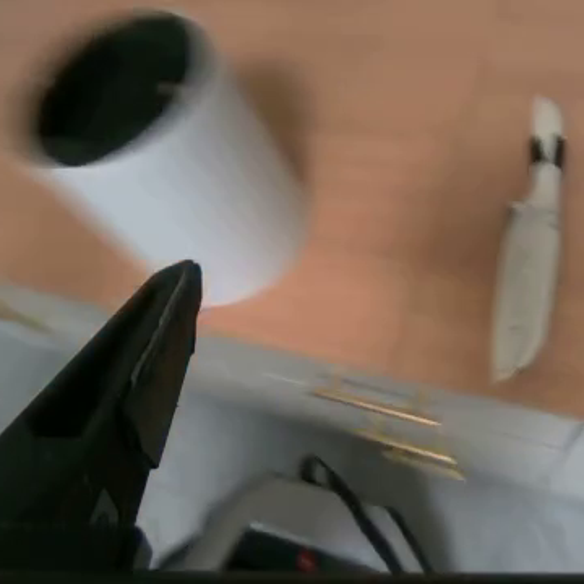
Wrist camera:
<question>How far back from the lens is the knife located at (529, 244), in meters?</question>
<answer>About 0.459 meters from the camera.</answer>
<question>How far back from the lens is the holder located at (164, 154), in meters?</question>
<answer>About 0.339 meters from the camera.</answer>
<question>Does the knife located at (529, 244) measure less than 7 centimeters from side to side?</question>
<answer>Yes.</answer>
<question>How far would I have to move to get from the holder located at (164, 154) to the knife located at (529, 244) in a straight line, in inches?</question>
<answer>Approximately 11.9 inches.</answer>
